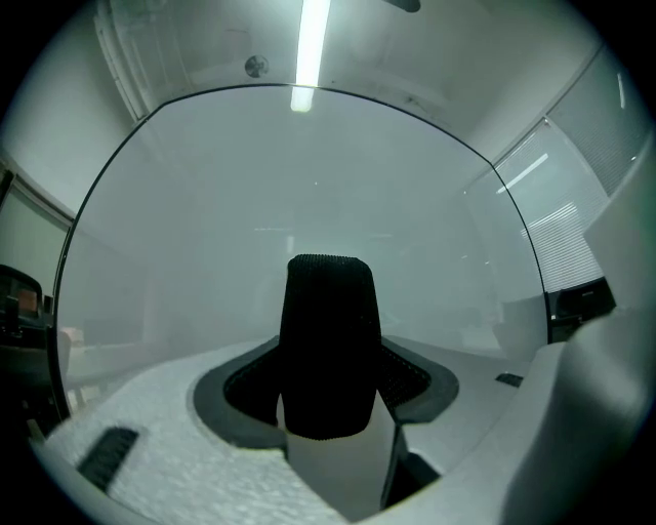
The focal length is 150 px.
- I want the one farther from the camera, the surface at (x=290, y=123) or the surface at (x=433, y=299).
- The surface at (x=290, y=123).
- In terms of distance from the camera, by what margin does the surface at (x=308, y=138) exceed the surface at (x=251, y=279)? Use cm. A rough figure will do.
- Around 6 cm.
- What depth would a depth sensor at the camera report for the surface at (x=203, y=147)? Use cm. A rough figure will do.
- Around 13 cm.
- How far away from the viewer does the surface at (x=425, y=350) sit? Use cm. A rough figure will do.
- Around 12 cm.
- How far into the scene is the surface at (x=205, y=180), counting from the camera? Use cm. A rough figure will do.
- Around 12 cm.
